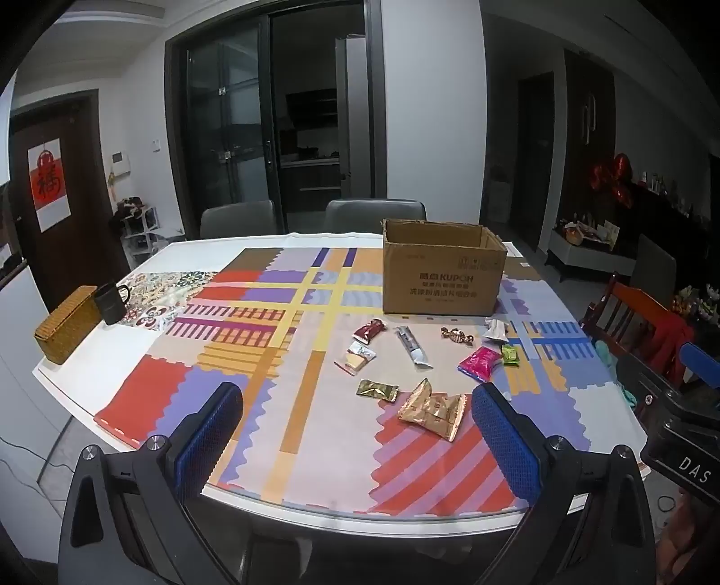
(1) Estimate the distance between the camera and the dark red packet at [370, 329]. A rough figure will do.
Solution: roughly 50 centimeters
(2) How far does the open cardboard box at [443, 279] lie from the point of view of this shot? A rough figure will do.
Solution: roughly 50 centimeters
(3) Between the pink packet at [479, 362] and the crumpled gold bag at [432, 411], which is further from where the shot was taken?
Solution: the pink packet
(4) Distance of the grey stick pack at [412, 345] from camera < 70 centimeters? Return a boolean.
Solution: true
